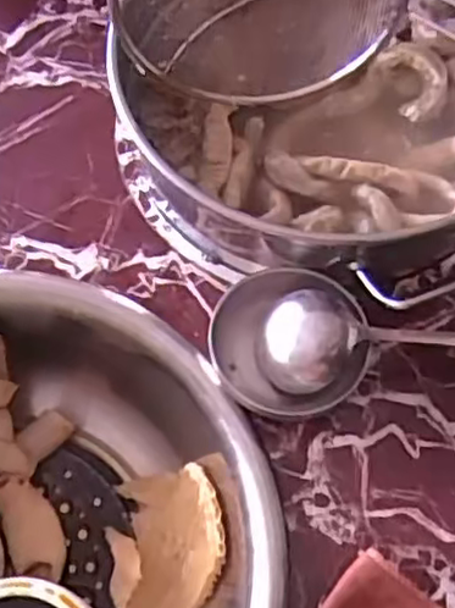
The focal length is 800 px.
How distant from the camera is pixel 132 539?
0.67 m

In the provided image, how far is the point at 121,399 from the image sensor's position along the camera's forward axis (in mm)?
693

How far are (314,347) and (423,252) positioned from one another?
5.88 inches

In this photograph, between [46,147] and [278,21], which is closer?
[278,21]

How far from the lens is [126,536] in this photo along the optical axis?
665mm

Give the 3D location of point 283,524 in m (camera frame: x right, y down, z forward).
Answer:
(0.039, 0.158, 0.586)

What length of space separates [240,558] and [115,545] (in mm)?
104

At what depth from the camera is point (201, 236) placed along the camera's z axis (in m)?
0.67

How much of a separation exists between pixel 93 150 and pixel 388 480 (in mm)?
373

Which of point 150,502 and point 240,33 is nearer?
point 240,33

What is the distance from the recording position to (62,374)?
698 mm

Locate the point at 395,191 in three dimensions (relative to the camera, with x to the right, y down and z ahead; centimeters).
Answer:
(13.6, -9.2, 65.6)

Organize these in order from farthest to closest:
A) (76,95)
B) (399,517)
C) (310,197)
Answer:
(76,95) → (310,197) → (399,517)

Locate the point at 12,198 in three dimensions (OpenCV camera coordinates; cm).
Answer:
(-18.7, -9.2, 68.1)

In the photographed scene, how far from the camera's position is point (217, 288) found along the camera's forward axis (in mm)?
662

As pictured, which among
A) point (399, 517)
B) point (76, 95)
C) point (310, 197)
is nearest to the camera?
point (399, 517)

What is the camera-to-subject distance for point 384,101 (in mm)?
712

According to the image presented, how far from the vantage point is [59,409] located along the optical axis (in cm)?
71.9

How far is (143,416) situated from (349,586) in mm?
229

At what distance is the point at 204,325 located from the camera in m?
0.65

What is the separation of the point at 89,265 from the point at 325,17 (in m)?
0.27

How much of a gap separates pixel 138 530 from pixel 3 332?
205mm

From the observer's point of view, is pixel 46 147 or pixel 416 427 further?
pixel 46 147
